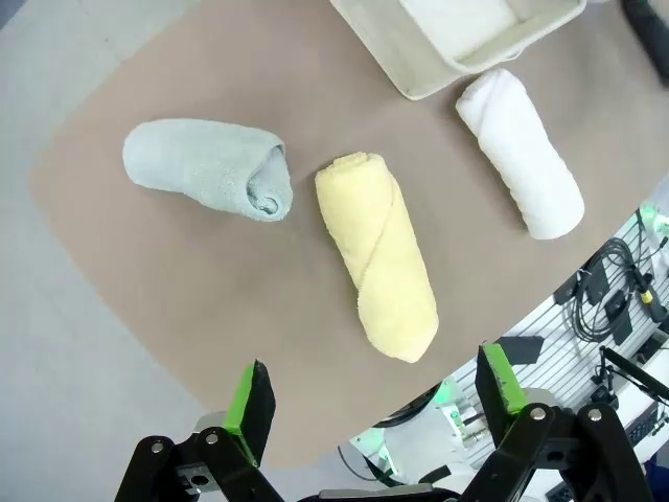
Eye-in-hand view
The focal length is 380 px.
Question: Judging by the image, how wide do you think the towel seen at column 363, row 209 is? A rough figure will do. Use a full sentence.
Answer: For the towel seen at column 363, row 209, the width is 0.08 meters.

Question: Range to the towel seen at column 363, row 209? A rough figure will do. Use a full sentence.
Answer: The depth at the towel seen at column 363, row 209 is 0.37 meters.

Question: how long is the towel seen at column 363, row 209 actually, not in the image
A rough figure will do. Use a full sentence.
Answer: The longest measurement of the towel seen at column 363, row 209 is around 0.24 meters.

